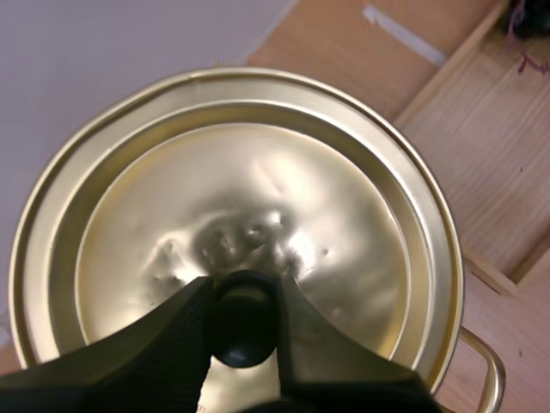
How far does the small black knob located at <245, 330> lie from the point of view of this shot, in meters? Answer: 0.108 meters.
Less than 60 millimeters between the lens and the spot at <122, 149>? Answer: Nope.
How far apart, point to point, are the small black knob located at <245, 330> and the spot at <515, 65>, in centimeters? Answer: 31.9 centimeters.
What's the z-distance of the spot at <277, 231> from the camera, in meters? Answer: 0.143 meters.
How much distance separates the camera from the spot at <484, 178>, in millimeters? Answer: 277 millimeters.
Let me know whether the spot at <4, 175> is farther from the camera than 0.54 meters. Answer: Nope.
